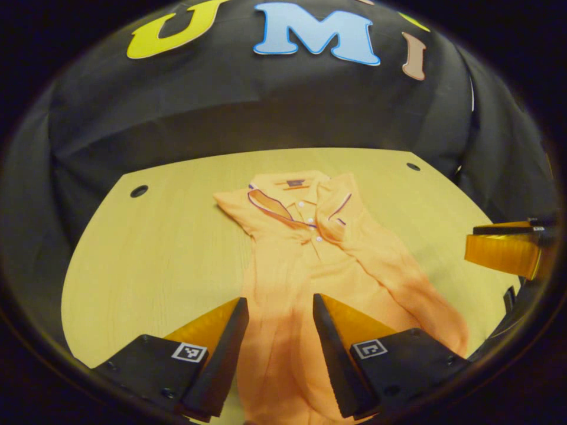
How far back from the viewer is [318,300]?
130mm

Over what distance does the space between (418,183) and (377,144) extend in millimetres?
267

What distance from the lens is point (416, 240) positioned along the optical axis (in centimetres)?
29.9

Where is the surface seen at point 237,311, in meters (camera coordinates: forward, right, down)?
(0.112, -0.032, 0.078)

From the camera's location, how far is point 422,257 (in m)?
0.266

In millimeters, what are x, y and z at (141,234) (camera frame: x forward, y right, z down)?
(297, -282, 49)

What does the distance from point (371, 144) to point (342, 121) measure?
17.8 cm

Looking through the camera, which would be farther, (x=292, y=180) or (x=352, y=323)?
(x=292, y=180)

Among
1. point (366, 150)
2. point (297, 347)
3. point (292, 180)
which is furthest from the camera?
point (366, 150)

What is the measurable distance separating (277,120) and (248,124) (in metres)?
0.087

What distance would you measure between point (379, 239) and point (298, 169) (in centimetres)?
30.8

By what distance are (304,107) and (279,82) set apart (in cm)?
12.1

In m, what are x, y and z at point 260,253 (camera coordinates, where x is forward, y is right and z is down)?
(0.264, -0.033, 0.067)

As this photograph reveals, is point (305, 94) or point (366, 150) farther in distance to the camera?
point (366, 150)

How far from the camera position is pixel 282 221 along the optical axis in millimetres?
317

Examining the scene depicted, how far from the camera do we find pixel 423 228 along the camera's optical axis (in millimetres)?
325

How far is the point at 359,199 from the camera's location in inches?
14.70

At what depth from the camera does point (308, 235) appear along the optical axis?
0.297 m

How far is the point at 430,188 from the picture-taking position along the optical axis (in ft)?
1.507

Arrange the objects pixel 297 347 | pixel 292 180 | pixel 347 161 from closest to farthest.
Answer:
pixel 297 347, pixel 292 180, pixel 347 161

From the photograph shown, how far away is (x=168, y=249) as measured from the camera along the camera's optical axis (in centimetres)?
27.4

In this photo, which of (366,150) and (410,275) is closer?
(410,275)

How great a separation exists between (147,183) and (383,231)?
0.613 meters
